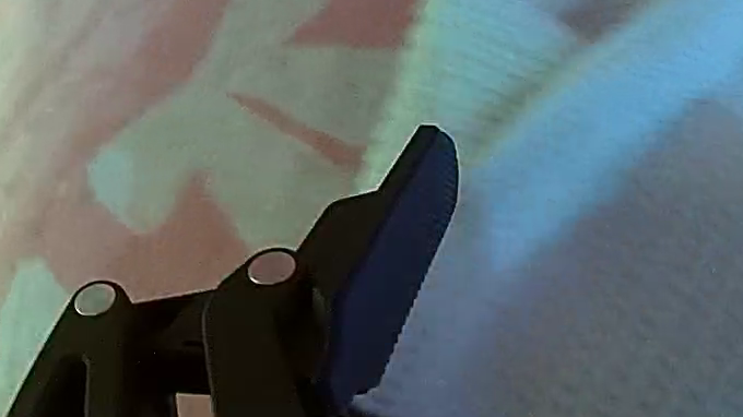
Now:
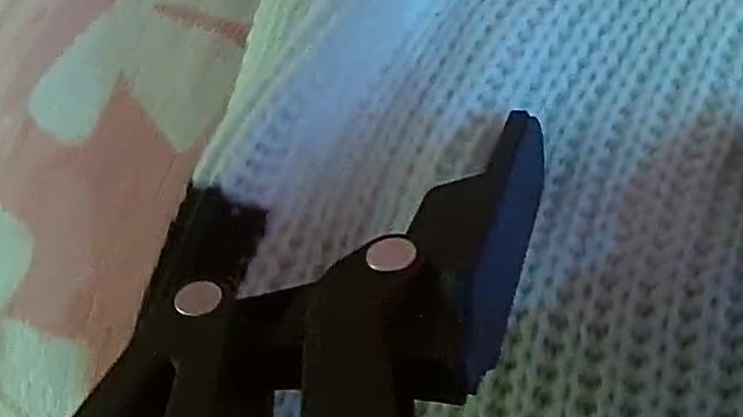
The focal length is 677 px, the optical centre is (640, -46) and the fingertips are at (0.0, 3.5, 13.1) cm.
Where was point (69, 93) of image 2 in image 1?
[135, 170]
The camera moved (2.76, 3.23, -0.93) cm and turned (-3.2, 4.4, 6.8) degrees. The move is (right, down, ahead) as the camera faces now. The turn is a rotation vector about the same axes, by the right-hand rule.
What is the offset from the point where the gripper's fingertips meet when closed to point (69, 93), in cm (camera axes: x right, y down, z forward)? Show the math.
Match in image 1: (135, 170)
Lens distortion: too large to triangulate
Estimated depth ~ 15.9 cm
Right of the camera ~ -18.8 cm
Down from the camera ~ 4.6 cm
Offset = (right, down, depth) - fingertips = (-18.8, 4.6, 15.9) - (0.0, 3.5, 13.1) = (-18.8, 1.1, 2.8) cm
Is that point where the fingertips would close? no
